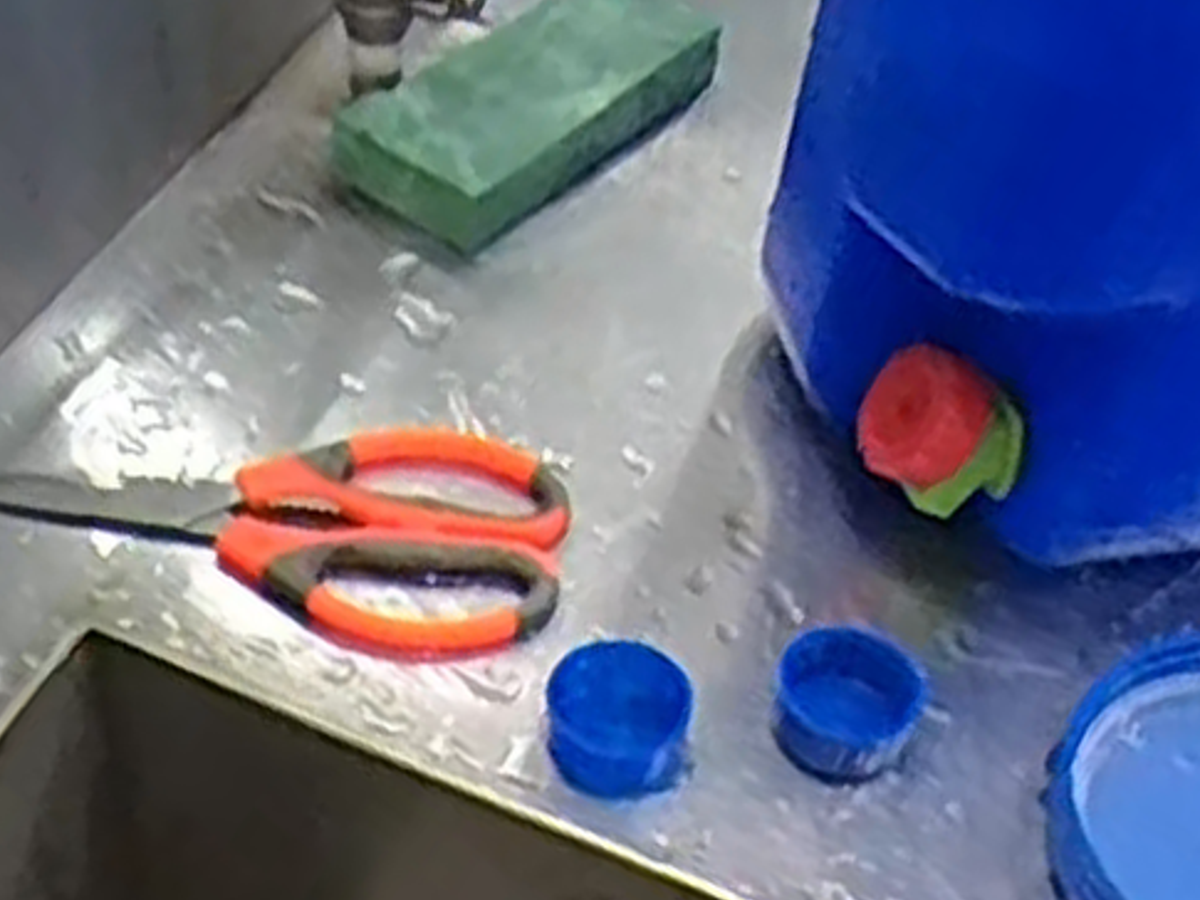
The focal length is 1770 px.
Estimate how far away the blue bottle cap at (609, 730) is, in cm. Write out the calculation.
Edge pixels: (619, 639), (619, 801)
Actual size ~ 4.5 cm
Apparent size = 801 - 639 = 162 px
Depth = focal length * actual size / apparent size = 1770 * 4.5 / 162 = 49.2 cm
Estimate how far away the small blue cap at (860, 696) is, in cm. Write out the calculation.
Edge pixels: (848, 625), (848, 784)
Actual size ~ 4.5 cm
Apparent size = 784 - 625 = 159 px
Depth = focal length * actual size / apparent size = 1770 * 4.5 / 159 = 50.1 cm
